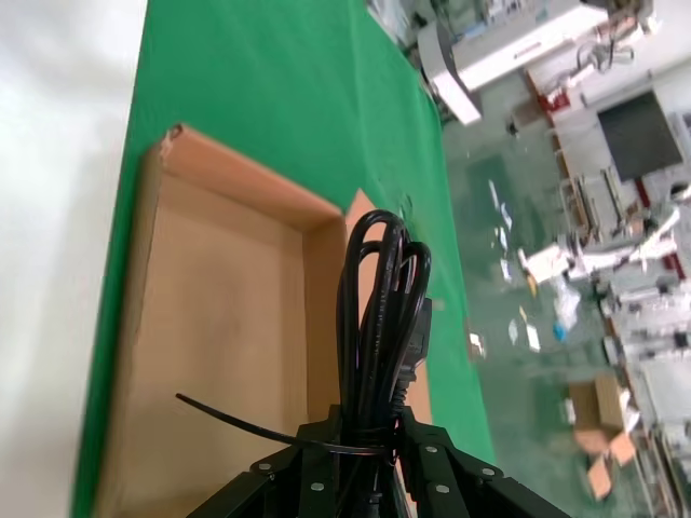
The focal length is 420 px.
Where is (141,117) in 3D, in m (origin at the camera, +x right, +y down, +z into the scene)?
(-0.156, -0.110, 0.317)

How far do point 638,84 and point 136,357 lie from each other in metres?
7.462

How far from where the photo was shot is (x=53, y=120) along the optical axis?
0.854 ft

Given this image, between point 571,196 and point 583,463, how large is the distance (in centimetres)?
364.9

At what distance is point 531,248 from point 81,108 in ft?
14.376

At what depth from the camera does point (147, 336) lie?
27.6 centimetres

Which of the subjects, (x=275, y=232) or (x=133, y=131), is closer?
(x=133, y=131)

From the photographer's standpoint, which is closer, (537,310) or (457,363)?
(457,363)

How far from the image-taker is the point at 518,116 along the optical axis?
5.448 metres

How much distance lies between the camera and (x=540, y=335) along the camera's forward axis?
3.728 metres

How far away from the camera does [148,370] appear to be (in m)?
0.270

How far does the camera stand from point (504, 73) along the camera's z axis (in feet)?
9.375

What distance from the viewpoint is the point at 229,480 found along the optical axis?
29.5 centimetres

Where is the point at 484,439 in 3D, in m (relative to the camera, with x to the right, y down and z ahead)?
(0.204, 0.267, 0.630)

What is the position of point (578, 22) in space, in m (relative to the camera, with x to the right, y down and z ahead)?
(1.396, -1.455, 2.534)

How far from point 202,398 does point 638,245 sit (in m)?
5.447

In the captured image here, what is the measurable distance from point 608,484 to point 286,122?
15.188 feet

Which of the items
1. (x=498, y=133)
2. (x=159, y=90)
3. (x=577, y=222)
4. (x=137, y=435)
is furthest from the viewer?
(x=577, y=222)

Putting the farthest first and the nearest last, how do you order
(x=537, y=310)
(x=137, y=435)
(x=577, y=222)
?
(x=577, y=222) > (x=537, y=310) > (x=137, y=435)

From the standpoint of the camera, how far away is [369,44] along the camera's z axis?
0.697m

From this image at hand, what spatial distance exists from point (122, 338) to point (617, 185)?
6.791m

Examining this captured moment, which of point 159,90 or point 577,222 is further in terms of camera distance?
point 577,222

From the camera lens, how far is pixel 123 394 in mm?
236
